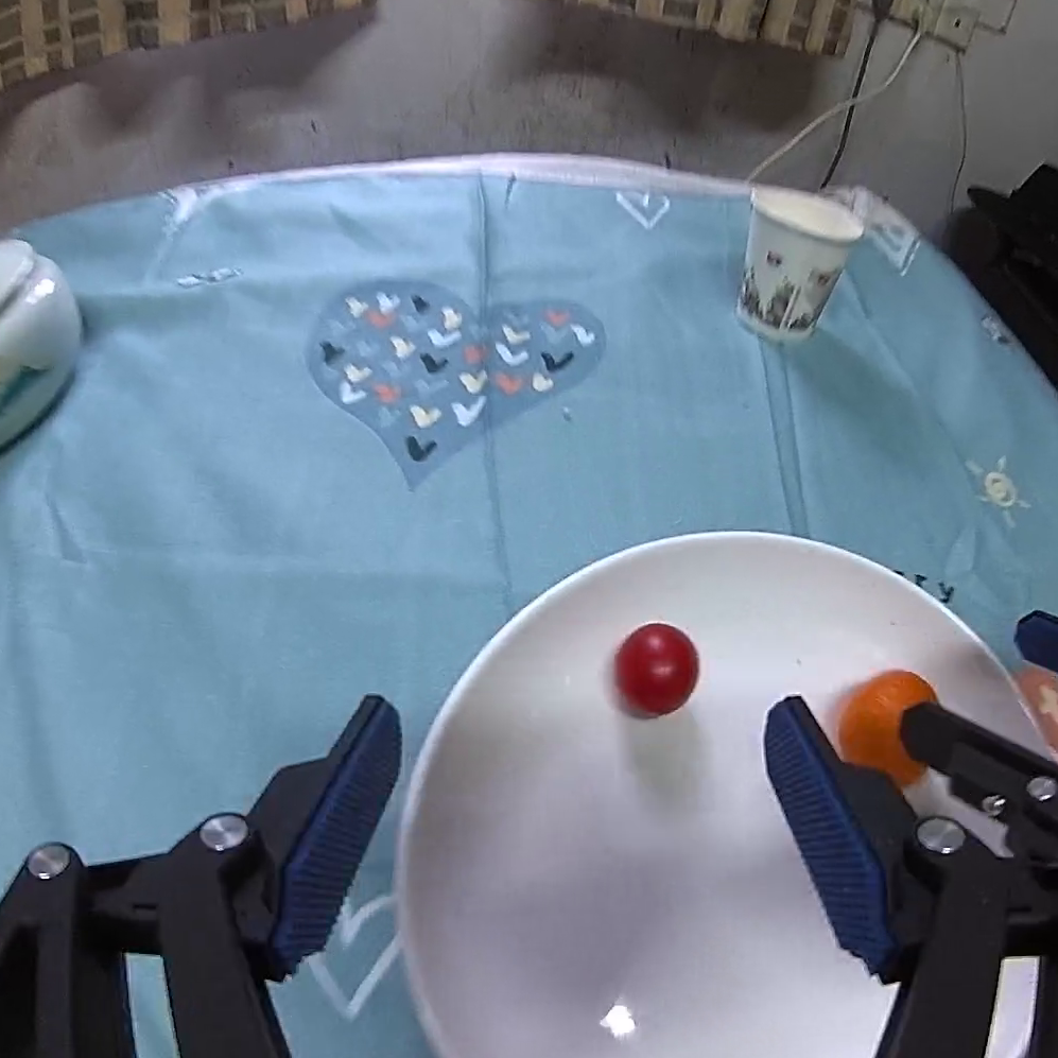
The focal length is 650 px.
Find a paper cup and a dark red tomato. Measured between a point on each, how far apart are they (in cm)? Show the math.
Paper cup: at (801, 241), depth ≈ 33.4 cm
Dark red tomato: at (660, 658), depth ≈ 21.4 cm
Gap across the image ≈ 23.3 cm
Depth gap = 33.4 − 21.4 = 12.0 cm
Straight-line distance = √(gap across the image² + depth gap²) = √(23.3² + 12.0²) = 26.2 cm
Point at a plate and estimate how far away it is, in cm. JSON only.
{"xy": [636, 989], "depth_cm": 17.5}
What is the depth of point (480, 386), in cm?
32.8
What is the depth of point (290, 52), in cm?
65.9
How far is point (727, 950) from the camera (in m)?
0.186
